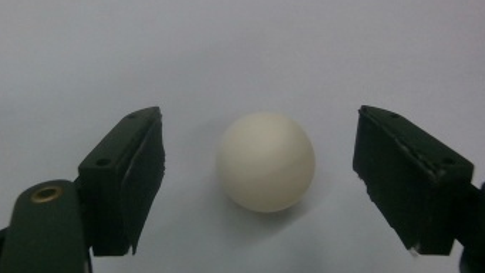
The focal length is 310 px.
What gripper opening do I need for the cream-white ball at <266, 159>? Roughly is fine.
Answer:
38 mm
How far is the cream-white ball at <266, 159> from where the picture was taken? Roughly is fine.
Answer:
112 mm
